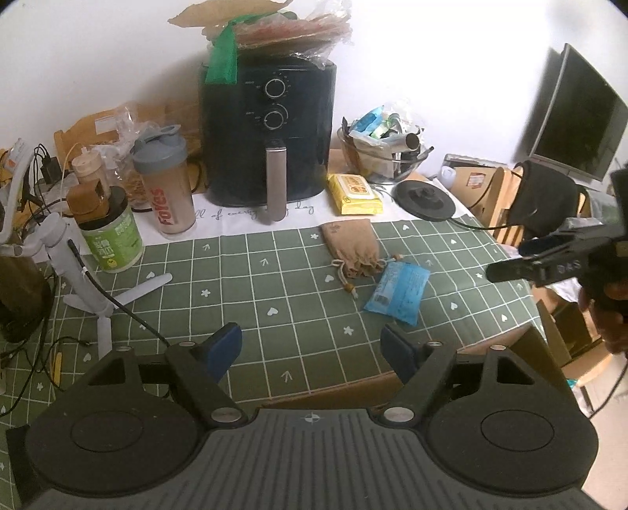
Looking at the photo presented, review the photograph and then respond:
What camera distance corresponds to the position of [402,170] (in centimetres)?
62.0

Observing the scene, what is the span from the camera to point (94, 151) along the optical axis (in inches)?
13.11

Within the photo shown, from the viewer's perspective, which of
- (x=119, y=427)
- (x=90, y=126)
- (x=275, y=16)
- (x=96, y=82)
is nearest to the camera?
(x=119, y=427)

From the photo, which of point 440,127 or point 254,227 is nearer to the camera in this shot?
point 254,227

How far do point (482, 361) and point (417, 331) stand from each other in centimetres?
34.7

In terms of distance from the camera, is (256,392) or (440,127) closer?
(256,392)

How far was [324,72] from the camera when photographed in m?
0.400

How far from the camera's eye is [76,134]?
1.961 feet

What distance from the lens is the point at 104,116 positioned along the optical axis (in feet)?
2.010

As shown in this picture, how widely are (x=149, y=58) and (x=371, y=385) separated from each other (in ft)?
2.878

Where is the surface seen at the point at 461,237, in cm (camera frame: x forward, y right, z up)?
(56.9, 32.2, 5.3)

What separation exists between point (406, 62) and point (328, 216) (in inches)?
23.27

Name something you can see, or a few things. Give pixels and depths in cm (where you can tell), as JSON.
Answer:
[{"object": "yellow wipes pack", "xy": [355, 193], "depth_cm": 56.5}, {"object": "blue soft packet", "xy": [397, 292], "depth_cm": 43.2}, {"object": "green checked tablecloth", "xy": [251, 290], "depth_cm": 43.1}, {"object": "tan drawstring pouch", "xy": [351, 248], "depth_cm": 48.0}, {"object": "green jar", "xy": [111, 233], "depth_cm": 37.1}, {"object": "white tripod", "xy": [81, 278]}]

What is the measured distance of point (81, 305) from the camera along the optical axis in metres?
0.361

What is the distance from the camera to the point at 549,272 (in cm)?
17.5

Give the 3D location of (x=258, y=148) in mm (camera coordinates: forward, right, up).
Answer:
(461, -89, 190)

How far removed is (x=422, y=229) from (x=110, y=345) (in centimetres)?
59.3

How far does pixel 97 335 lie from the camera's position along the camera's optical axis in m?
0.321
